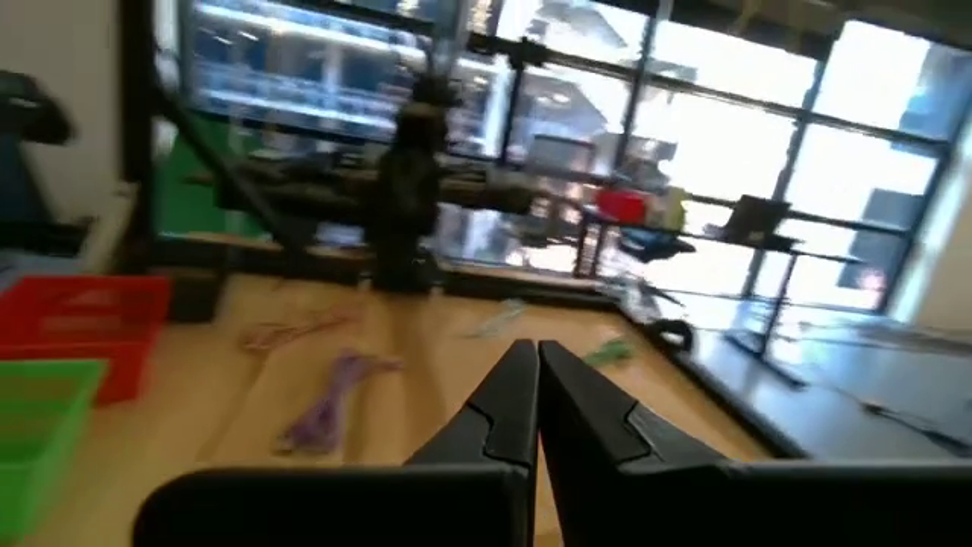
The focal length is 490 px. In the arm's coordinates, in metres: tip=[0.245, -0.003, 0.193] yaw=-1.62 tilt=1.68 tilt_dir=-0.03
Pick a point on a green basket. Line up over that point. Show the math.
Green basket: at (49, 388)
Going straight down, the gripper lands: below the image
Offset right in the image ≈ -0.288 m
Offset up in the image ≈ 0.197 m
Image right, in the arm's axes = (cos(yaw), sin(yaw)) = (cos(-1.62), sin(-1.62)) = (-0.049, -0.999)
Image up, in the arm's axes = (-sin(yaw), cos(yaw)) = (0.999, -0.049)
Move = offset right * image right + offset up * image up = -0.288 * (-0.049, -0.999) + 0.197 * (0.999, -0.049) = (0.211, 0.278) m
Target = tip + move = (0.245, -0.003) + (0.211, 0.278) = (0.456, 0.275) m
Distance to move = sqrt(0.211^2 + 0.278^2) = 0.349 m
Already lined up (within 0.02 m)? 0.349 >= 0.02, so no
